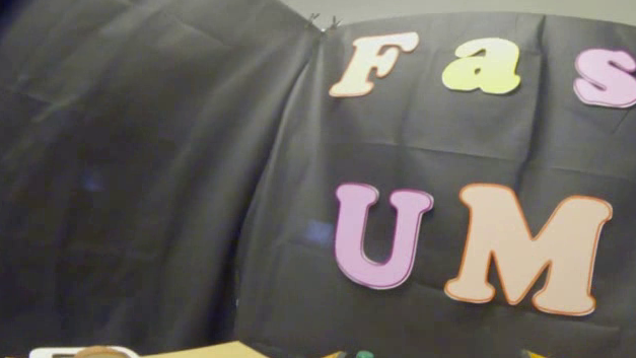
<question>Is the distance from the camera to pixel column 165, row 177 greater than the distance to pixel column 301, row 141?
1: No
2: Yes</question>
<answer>1</answer>
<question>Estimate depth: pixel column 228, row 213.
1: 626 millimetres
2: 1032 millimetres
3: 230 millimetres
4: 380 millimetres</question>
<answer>2</answer>
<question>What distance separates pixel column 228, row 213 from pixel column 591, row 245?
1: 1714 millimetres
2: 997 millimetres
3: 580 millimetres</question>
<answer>2</answer>
